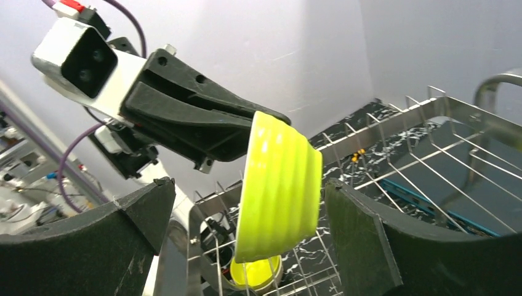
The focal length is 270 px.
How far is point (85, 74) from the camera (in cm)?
18.8
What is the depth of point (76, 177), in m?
0.741
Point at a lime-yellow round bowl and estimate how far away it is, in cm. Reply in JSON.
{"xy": [261, 274], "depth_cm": 58.8}
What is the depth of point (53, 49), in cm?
17.4
